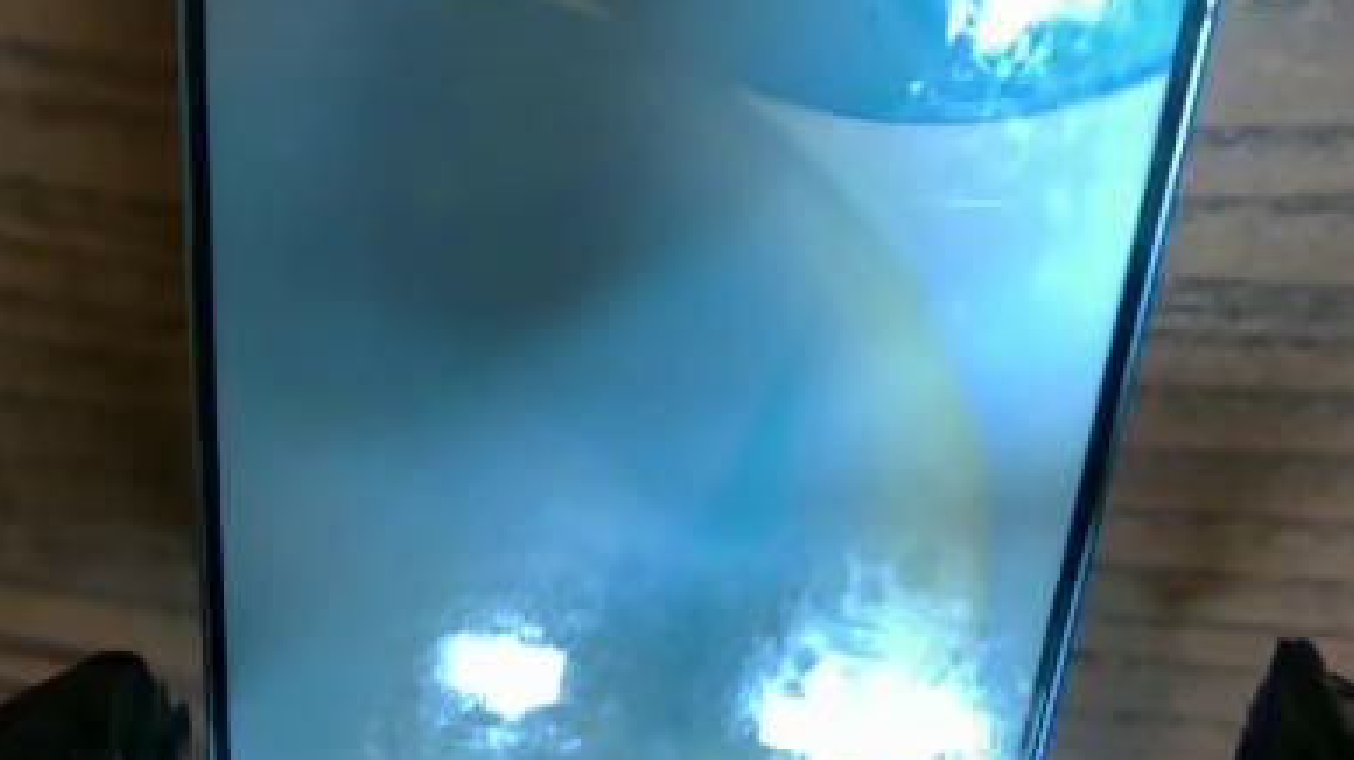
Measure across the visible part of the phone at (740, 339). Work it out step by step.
Actual size ≈ 7.6 cm
Edge pixels: (197, 339), (1135, 339)
Size in pixels = 1135 - 197 = 938 px
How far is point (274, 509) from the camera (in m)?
0.097
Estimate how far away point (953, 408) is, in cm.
9.3
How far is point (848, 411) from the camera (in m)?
0.093
